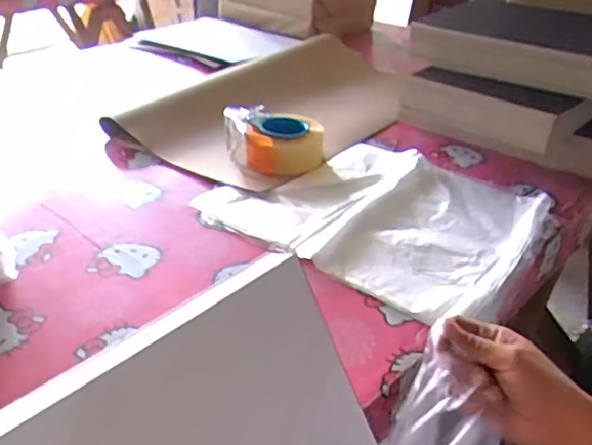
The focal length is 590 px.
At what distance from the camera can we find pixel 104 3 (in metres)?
2.501

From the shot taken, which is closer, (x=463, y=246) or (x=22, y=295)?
(x=22, y=295)

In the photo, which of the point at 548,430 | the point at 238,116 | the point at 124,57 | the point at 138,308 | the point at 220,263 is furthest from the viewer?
the point at 124,57

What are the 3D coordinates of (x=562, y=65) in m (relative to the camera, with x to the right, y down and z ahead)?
(0.373, -0.220, 0.829)

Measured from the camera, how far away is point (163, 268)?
72.6 centimetres

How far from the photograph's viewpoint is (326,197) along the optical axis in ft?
2.764

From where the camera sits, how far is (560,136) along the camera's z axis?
0.886 metres

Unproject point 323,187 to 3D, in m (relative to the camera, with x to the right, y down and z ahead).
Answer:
(0.039, -0.051, 0.863)

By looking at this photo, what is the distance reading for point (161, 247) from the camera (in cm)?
75.5

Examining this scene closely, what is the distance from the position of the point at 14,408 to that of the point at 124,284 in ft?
1.109

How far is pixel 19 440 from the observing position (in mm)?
340

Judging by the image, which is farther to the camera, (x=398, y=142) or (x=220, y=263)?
(x=398, y=142)

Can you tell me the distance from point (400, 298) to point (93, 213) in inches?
17.00

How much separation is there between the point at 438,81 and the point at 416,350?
466 mm

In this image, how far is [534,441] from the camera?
16.79 inches

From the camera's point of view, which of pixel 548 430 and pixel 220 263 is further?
pixel 220 263

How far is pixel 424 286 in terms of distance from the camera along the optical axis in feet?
2.239

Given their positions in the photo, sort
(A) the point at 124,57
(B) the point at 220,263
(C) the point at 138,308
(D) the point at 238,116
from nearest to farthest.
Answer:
(C) the point at 138,308 < (B) the point at 220,263 < (D) the point at 238,116 < (A) the point at 124,57

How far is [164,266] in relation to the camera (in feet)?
2.391

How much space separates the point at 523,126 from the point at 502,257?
250mm

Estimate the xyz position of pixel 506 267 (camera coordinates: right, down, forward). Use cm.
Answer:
(24.7, 5.2, 69.7)

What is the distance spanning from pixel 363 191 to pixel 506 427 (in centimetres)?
47.4

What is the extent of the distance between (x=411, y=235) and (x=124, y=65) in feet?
3.373
